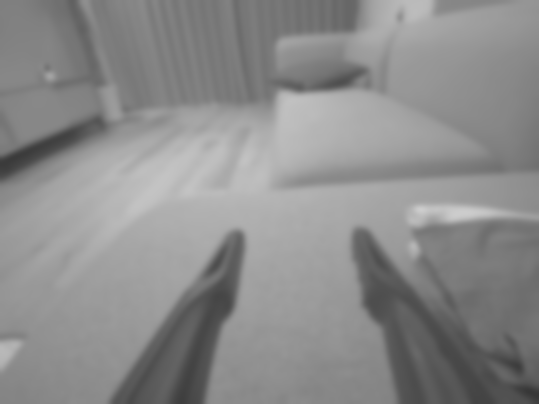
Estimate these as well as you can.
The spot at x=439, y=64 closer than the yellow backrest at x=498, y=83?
No.

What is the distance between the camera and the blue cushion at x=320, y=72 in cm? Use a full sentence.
The camera is separated from the blue cushion at x=320, y=72 by 162 cm.

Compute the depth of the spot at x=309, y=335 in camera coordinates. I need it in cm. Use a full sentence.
The camera sees the spot at x=309, y=335 at a depth of 22 cm.

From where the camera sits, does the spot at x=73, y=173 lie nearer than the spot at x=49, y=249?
No.

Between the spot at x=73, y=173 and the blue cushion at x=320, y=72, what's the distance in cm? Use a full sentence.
The vector from the spot at x=73, y=173 to the blue cushion at x=320, y=72 has a length of 163 cm.

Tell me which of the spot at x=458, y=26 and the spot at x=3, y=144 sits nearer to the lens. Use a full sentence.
Looking at the spot at x=458, y=26 and the spot at x=3, y=144, the camera sits closer to the spot at x=458, y=26.

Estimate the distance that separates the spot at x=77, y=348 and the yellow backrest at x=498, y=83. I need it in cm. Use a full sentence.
The estimated distance from the yellow backrest at x=498, y=83 to the spot at x=77, y=348 is 96 cm.

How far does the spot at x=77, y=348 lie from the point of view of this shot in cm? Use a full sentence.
In camera coordinates, the spot at x=77, y=348 has a depth of 25 cm.

